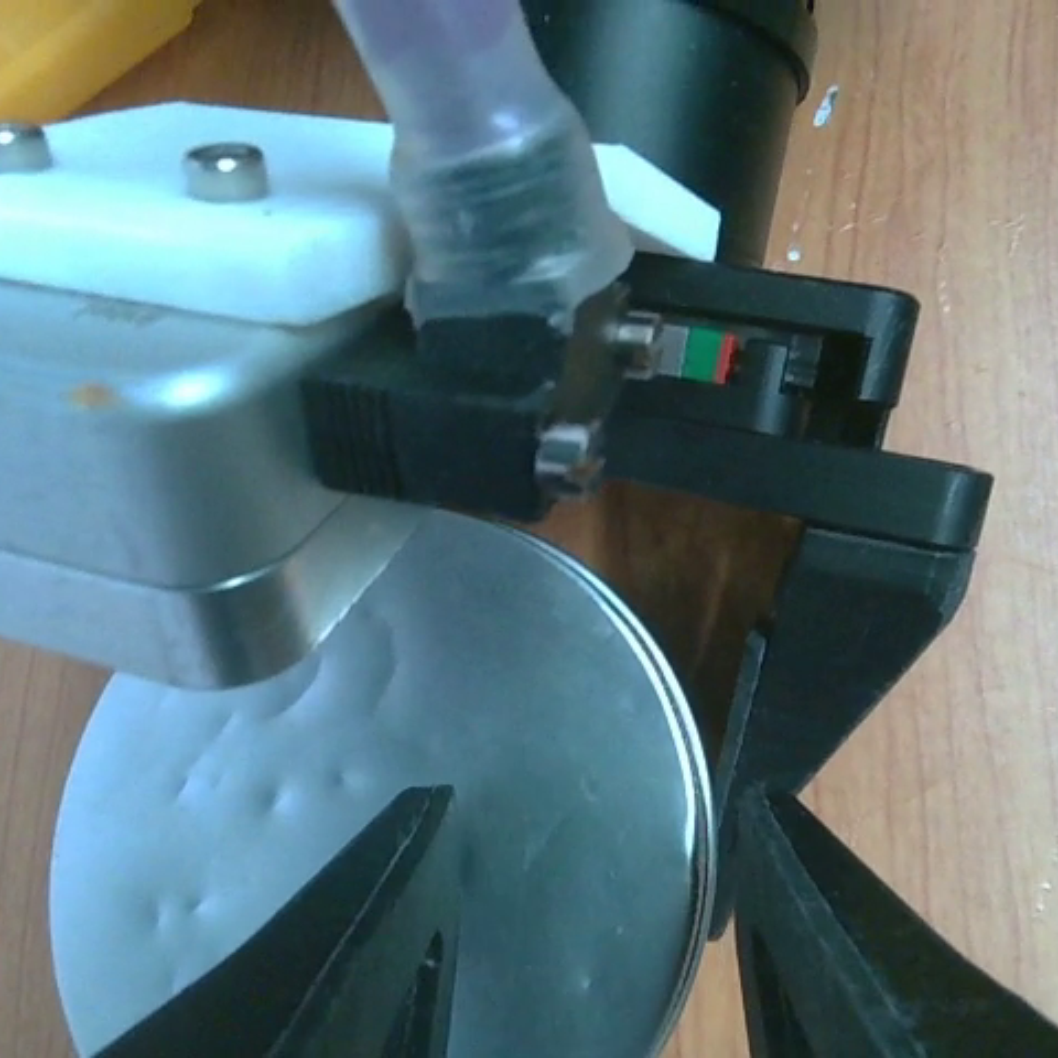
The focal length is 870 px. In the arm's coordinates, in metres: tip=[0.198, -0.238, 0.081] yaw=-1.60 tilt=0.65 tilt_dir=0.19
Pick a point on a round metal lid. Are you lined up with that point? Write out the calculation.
Round metal lid: at (492, 673)
Spot straight below the gripper: (609, 835)
Offset right in the picture ≈ -0.015 m
Offset up in the picture ≈ 0.020 m
Picture right, in the arm's axes = (cos(yaw), sin(yaw)) = (cos(-1.60), sin(-1.60)) = (-0.029, -1.000)
Picture up, in the arm's axes = (-sin(yaw), cos(yaw)) = (1.000, -0.029)
Move = offset right · picture right + offset up · picture up = -0.015 · (-0.029, -1.000) + 0.020 · (1.000, -0.029) = (0.020, 0.014) m
New position = tip + move = (0.198, -0.238) + (0.020, 0.014) = (0.218, -0.224) m
Length of the move = √(0.020² + 0.014²) = 0.024 m
Lined up (within 0.02 m)? 0.024 ≥ 0.02, so no
